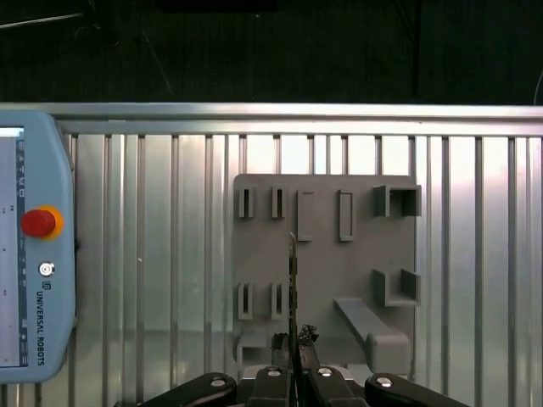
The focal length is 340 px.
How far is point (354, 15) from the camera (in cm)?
120.1
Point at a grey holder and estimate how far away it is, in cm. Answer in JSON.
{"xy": [353, 220], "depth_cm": 37.3}
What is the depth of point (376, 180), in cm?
38.6
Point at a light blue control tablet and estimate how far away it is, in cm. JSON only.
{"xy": [36, 186], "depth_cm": 35.7}
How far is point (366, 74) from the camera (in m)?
1.19
